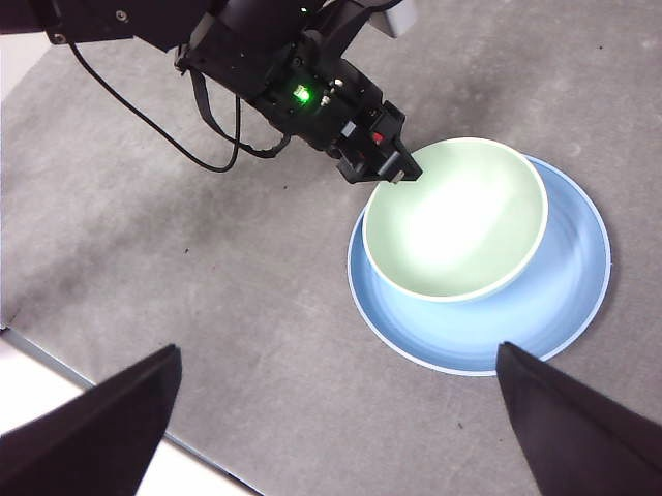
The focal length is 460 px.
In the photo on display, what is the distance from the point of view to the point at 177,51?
0.30m

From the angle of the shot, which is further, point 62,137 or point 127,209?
point 62,137

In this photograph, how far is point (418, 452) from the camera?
339 millimetres

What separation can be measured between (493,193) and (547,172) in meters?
0.05

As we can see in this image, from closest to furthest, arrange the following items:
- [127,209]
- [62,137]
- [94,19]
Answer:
[94,19], [127,209], [62,137]

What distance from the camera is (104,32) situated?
275 mm

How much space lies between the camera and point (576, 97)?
441mm

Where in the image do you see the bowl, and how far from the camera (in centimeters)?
[454,219], 39.9 centimeters

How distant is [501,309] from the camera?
365mm

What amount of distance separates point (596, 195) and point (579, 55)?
0.539 ft

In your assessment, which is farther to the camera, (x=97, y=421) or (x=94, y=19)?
(x=94, y=19)

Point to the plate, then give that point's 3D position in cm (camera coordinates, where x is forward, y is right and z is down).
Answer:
(564, 299), at (35.4, 17.0, 4.0)

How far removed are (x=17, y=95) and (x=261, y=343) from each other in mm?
619

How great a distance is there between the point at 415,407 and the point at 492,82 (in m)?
0.33

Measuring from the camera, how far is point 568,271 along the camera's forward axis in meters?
0.36

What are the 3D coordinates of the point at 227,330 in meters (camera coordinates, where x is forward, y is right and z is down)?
(0.430, -0.103, 0.077)

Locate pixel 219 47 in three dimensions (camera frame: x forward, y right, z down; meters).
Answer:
(0.277, -0.071, -0.118)

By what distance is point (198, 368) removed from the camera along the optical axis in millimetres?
420

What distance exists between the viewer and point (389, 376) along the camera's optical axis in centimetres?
36.9
